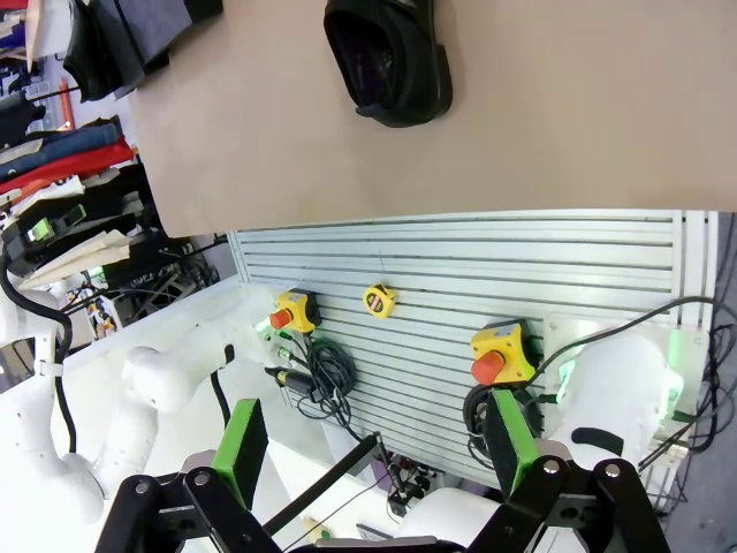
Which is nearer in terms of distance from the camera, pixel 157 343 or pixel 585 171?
pixel 585 171

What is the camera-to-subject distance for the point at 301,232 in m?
0.856

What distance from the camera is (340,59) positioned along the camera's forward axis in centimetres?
35.0

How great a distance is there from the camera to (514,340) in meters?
0.557

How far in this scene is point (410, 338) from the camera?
769 millimetres

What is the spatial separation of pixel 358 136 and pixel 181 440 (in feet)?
5.001

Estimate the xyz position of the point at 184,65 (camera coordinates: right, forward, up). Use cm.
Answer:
(-34.5, 66.1, 41.4)

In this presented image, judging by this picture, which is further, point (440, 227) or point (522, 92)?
point (440, 227)

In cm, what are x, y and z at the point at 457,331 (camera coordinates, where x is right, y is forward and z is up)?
(15.1, 68.9, -7.7)

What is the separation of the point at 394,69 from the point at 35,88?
780.2 cm

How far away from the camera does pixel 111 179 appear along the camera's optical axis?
5.197 ft

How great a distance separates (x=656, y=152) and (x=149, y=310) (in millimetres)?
3737

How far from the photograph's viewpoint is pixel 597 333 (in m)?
0.504

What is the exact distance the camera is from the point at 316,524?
119.1 cm

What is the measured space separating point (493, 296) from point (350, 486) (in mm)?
641

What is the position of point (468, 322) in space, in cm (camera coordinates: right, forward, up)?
(16.3, 66.7, -6.0)

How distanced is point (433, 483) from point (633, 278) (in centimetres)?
68.4

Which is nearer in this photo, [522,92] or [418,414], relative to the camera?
[522,92]

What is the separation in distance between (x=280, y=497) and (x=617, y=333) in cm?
130.9

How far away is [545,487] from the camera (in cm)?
8.8

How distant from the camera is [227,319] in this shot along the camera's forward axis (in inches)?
36.56

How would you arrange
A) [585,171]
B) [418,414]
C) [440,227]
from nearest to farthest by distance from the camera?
[585,171], [440,227], [418,414]

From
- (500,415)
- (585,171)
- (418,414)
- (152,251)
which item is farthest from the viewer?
(152,251)
